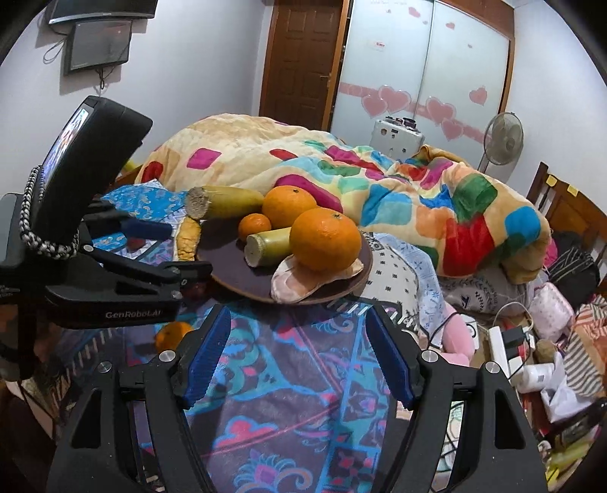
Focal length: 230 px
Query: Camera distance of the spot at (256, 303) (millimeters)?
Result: 201
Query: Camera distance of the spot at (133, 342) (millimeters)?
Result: 144
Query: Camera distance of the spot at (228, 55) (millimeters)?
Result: 1579
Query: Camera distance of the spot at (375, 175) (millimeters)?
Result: 655
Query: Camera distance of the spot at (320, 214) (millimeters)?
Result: 196
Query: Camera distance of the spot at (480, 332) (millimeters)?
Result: 429
